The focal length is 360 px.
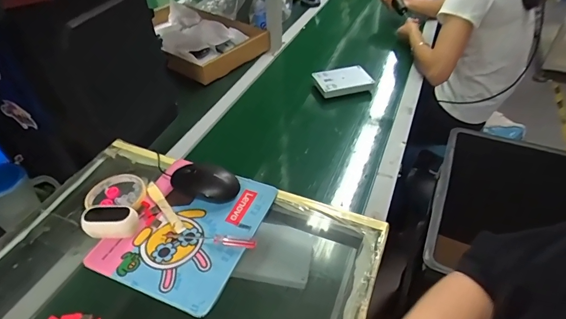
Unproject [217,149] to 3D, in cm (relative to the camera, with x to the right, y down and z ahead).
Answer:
(-31.4, -5.0, 174.6)

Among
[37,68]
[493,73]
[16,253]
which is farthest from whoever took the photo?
[493,73]

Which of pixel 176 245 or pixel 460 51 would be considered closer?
pixel 176 245

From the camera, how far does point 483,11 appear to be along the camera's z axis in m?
1.095

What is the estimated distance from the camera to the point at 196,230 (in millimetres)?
512

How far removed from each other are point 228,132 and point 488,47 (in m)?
1.063

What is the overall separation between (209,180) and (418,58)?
0.885 m

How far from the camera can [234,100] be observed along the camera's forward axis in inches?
50.20

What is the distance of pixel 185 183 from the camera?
21.79 inches

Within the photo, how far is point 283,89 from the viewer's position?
1356 millimetres

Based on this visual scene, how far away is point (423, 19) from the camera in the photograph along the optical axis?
1406mm

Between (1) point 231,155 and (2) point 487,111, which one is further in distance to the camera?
(1) point 231,155

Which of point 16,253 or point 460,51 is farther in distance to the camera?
point 460,51

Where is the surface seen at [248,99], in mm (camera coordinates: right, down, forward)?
(-143, -245, 1484)

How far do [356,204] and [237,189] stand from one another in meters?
0.252

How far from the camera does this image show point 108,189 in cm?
56.6

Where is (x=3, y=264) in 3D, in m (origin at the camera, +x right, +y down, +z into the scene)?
(-0.364, 0.137, 0.474)

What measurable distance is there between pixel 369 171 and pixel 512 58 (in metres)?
0.716

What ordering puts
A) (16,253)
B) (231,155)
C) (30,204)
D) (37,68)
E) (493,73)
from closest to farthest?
(16,253)
(37,68)
(30,204)
(493,73)
(231,155)

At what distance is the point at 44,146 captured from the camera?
2.063ft

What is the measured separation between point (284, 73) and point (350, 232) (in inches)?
34.44

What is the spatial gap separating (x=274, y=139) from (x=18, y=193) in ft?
3.620

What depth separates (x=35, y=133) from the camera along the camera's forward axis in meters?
0.610
